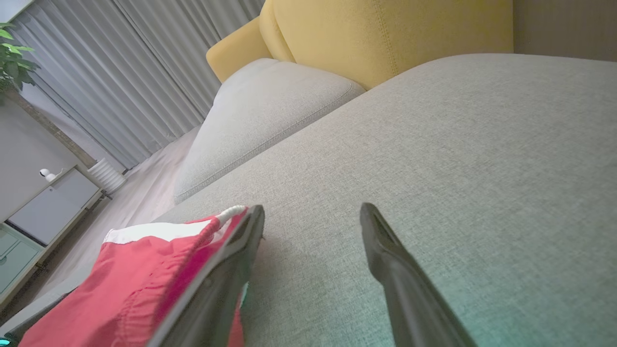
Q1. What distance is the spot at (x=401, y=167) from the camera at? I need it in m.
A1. Looks like 0.193 meters.

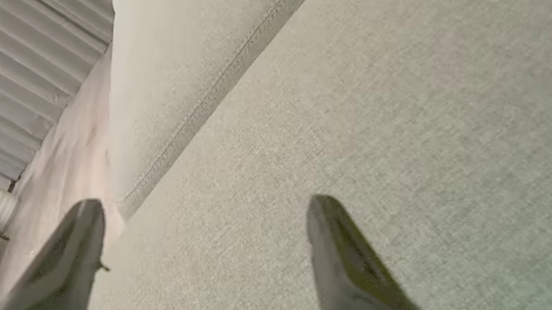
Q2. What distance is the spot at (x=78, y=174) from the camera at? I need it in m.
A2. Looks like 2.317 meters.

